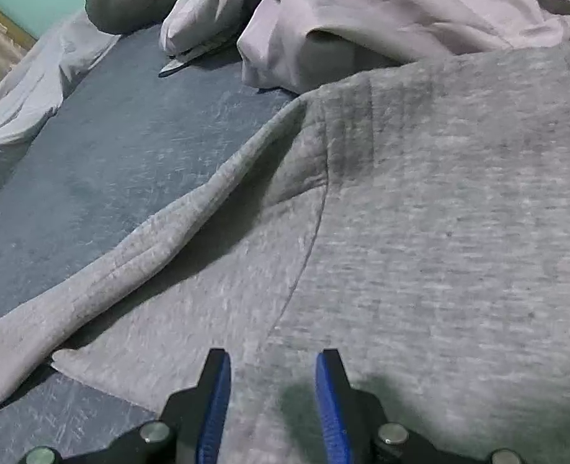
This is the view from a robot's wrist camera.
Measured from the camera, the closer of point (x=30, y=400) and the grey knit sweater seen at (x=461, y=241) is the grey knit sweater seen at (x=461, y=241).
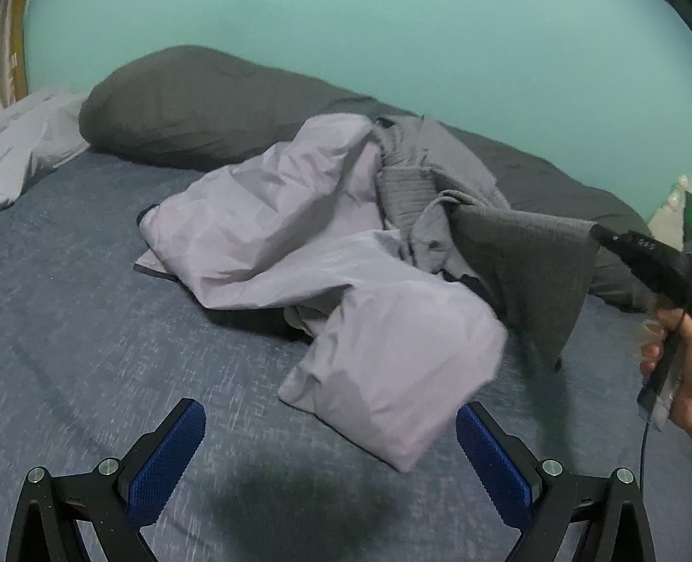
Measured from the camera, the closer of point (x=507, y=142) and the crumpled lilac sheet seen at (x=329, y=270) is the crumpled lilac sheet seen at (x=329, y=270).
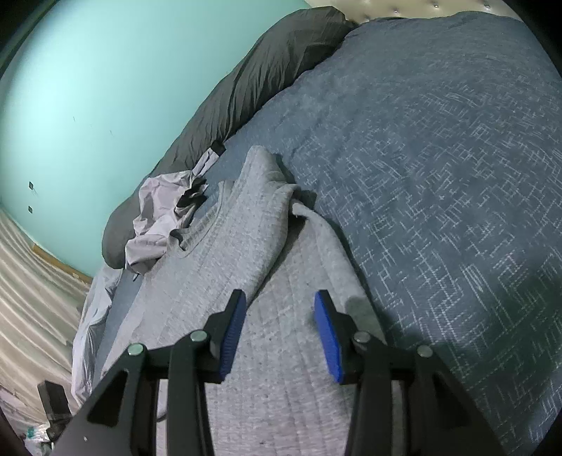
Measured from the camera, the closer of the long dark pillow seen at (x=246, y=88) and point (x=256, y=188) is point (x=256, y=188).
